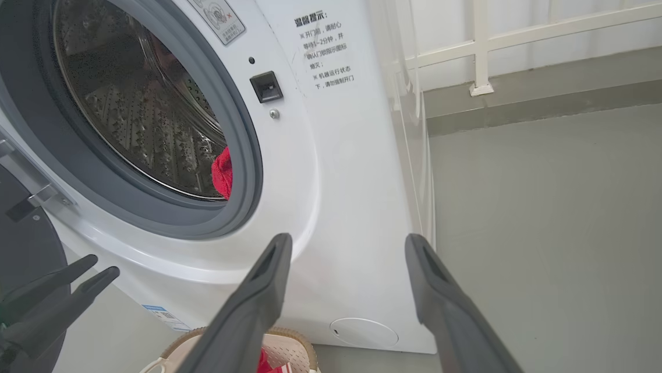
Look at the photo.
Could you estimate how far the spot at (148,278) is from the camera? 460 mm
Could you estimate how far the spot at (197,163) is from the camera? 595 mm
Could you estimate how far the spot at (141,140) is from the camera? 543 mm
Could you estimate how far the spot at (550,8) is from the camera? 772 mm
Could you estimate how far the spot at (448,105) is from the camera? 919 mm
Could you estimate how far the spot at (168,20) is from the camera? 208 mm
